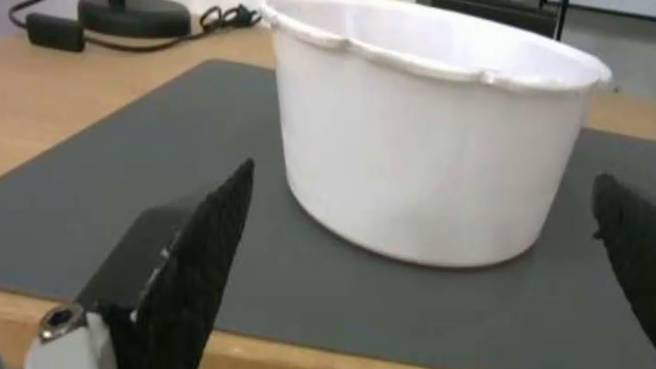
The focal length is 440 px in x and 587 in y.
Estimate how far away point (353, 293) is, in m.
0.246
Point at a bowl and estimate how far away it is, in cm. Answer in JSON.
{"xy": [433, 131], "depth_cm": 22.9}
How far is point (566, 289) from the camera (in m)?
0.275
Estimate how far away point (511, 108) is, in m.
0.229
